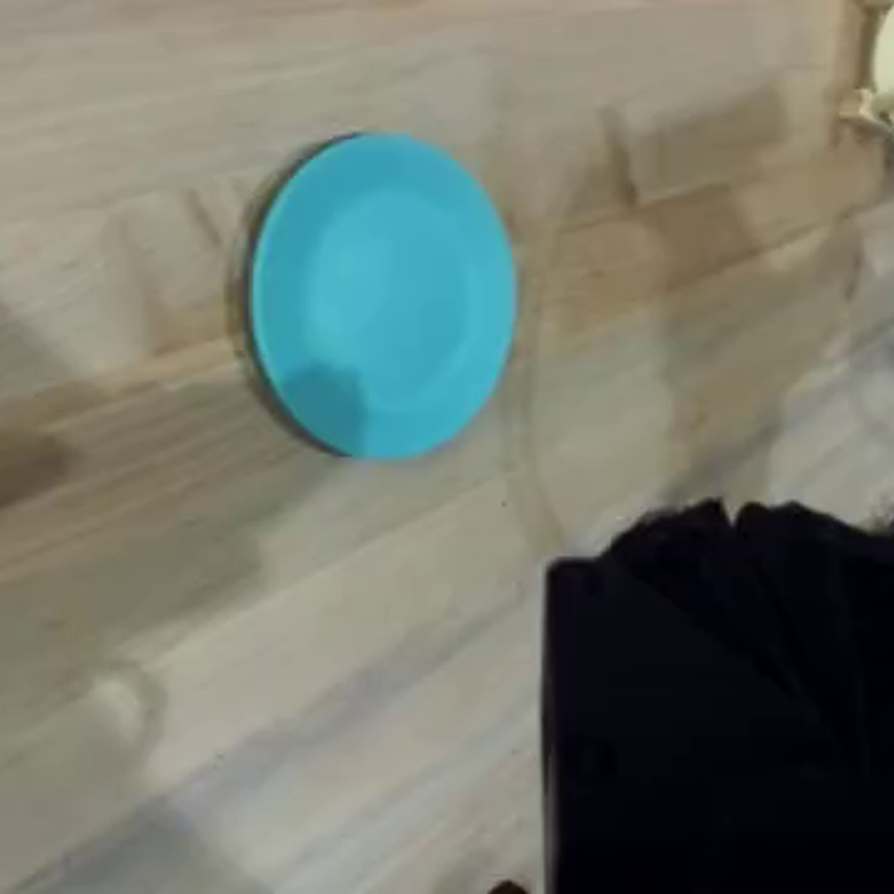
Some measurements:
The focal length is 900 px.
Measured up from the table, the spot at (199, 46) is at 0.0 cm.
